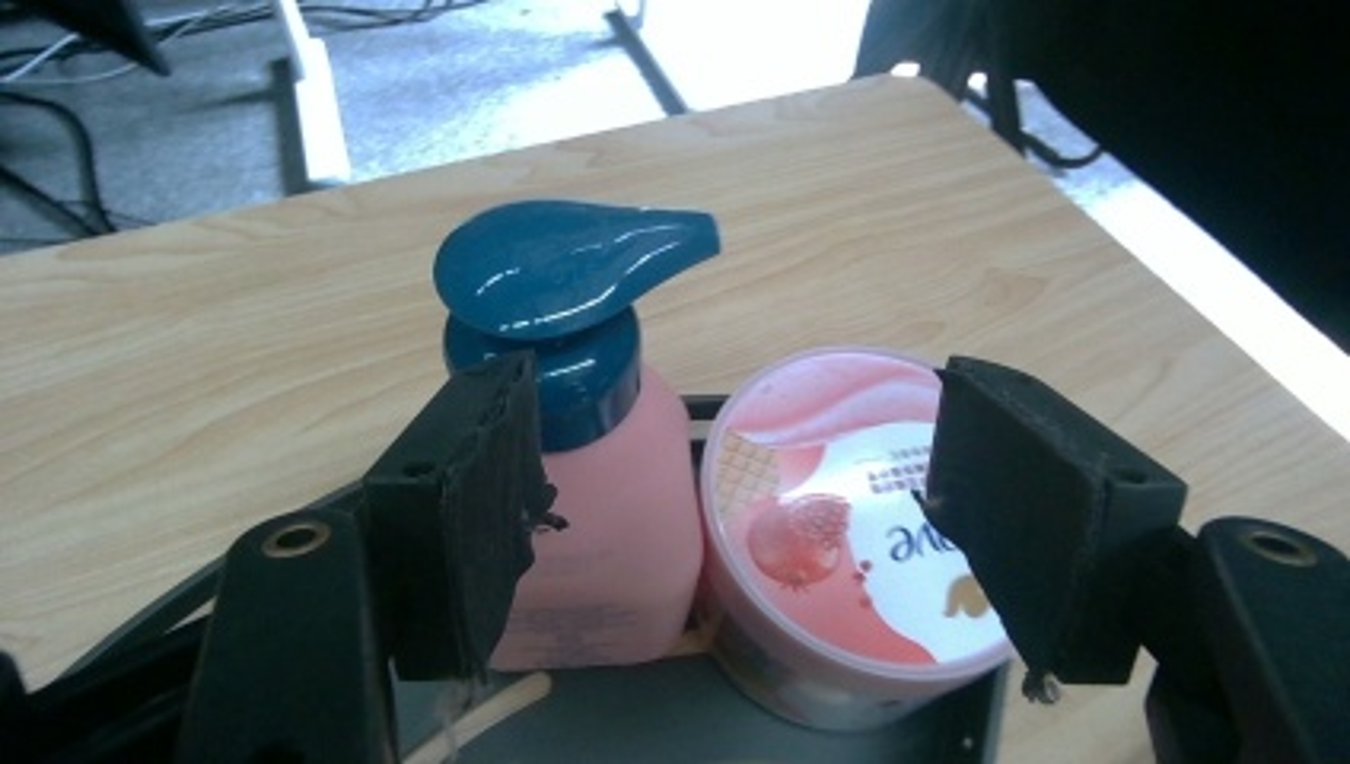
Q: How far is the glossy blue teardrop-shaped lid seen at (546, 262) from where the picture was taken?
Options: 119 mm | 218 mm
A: 119 mm
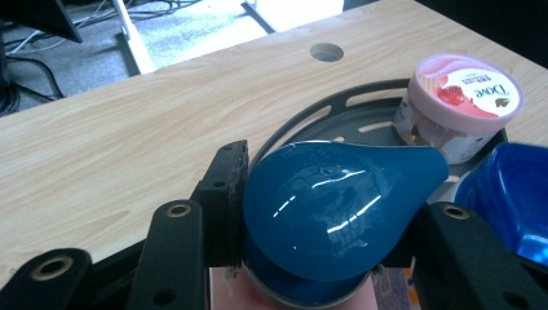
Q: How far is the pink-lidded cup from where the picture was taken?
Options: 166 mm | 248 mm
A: 248 mm
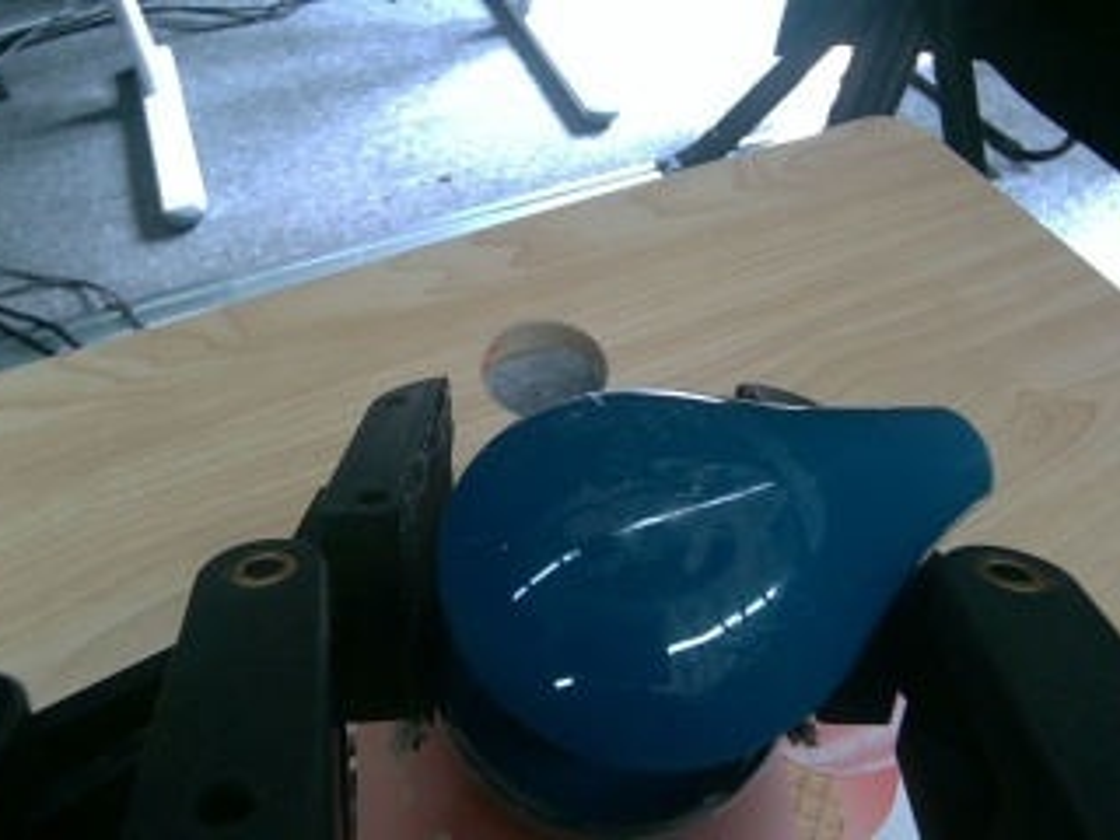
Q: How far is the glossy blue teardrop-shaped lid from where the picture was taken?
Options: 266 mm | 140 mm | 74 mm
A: 74 mm
